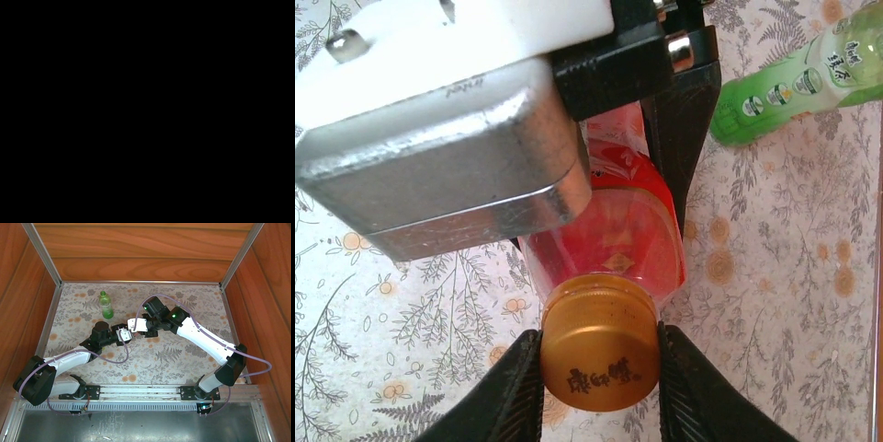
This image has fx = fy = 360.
To grasp the green bottle @ (791, 87), the jaws have to slide right.
Looking through the wrist camera, the vertical separation between the gripper's forward line and the green bottle @ (791, 87) is 4.1 cm up.
The move that takes the tool tip to the red bottle @ (616, 231), in its own frame, is 0.6 cm to the right, 2.0 cm up and 2.6 cm forward.
With respect to the gripper tips, the lateral displacement of the floral cloth @ (773, 305) is 20.9 cm to the right.
The forward distance from the fingertips along the gripper's axis to the green bottle @ (791, 87) is 23.7 cm.
Depth-wise, along the approach, the floral cloth @ (773, 305) lies in front of the fingers by 25.5 cm.
